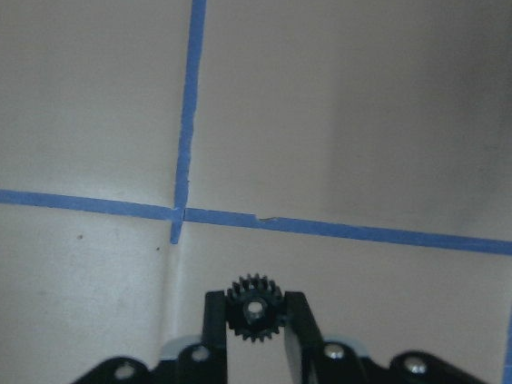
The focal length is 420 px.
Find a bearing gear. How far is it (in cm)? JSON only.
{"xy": [254, 300], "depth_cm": 14.4}
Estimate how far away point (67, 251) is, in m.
0.310
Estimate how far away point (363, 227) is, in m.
0.299
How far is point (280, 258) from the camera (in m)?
0.303
